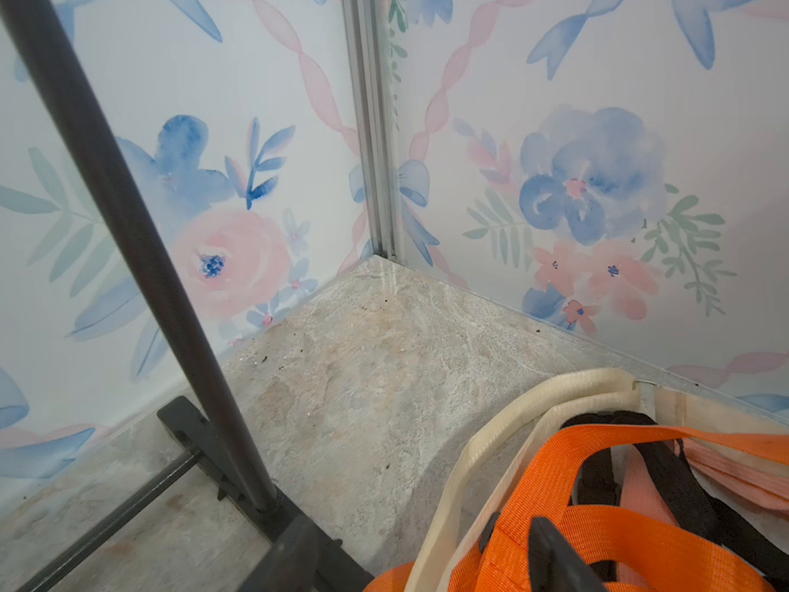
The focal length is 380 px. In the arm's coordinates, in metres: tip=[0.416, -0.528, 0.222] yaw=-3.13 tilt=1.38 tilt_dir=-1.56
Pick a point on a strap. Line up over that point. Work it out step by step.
Strap: pixel (621, 534)
Where the gripper would land: below the picture
Gap right in the picture ≈ 0.128 m
Gap up in the picture ≈ 0.074 m
Picture right, in the arm's axes = (cos(yaw), sin(yaw)) = (cos(-3.13), sin(-3.13)) = (-1.000, -0.012)
Picture up, in the arm's axes = (-sin(yaw), cos(yaw)) = (0.012, -1.000)
Move = gap right · picture right + gap up · picture up = 0.128 · (-1.000, -0.012) + 0.074 · (0.012, -1.000) = (-0.127, -0.076) m
New position = tip + move = (0.416, -0.528) + (-0.127, -0.076) = (0.289, -0.604) m
Distance to move = √((-0.127)² + (-0.076)²) = 0.148 m
Lined up before moving (within 0.02 m)? 0.148 ≥ 0.02, so no
